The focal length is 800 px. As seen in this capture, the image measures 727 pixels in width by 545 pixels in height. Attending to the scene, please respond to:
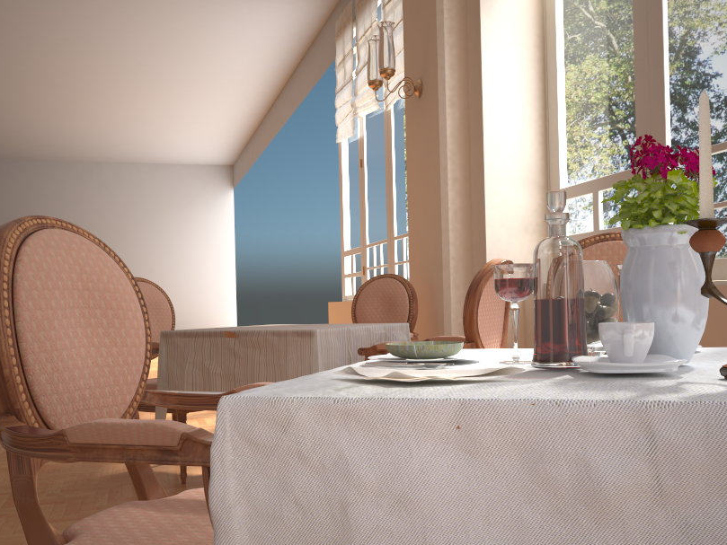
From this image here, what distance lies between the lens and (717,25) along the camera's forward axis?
9.46 ft

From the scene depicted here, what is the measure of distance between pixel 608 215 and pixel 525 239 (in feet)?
1.81

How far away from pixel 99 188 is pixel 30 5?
920 cm

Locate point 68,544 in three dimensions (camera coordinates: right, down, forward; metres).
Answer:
(-0.42, 0.39, 1.14)

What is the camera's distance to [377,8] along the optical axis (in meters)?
6.93

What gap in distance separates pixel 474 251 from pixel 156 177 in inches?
580

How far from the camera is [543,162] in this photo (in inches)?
160

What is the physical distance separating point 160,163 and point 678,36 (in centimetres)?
1586

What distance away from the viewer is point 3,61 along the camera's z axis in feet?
34.2

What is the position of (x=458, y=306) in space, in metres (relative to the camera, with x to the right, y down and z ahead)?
(0.49, 0.18, 4.11)

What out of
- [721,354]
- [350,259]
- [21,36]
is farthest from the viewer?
[21,36]

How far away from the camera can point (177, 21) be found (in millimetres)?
9123

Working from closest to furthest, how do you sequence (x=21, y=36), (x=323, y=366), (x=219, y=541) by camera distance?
(x=219, y=541)
(x=323, y=366)
(x=21, y=36)

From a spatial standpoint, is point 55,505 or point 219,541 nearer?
point 219,541

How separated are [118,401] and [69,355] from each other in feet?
0.50

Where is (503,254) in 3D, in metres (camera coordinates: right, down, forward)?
(0.70, -0.09, 3.99)

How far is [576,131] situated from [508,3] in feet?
2.56

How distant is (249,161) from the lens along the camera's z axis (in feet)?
51.2

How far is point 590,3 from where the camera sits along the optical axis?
145 inches

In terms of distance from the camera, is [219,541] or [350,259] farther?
[350,259]

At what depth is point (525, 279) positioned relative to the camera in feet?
3.48

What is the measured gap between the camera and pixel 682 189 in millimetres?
964

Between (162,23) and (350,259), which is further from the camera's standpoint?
(162,23)
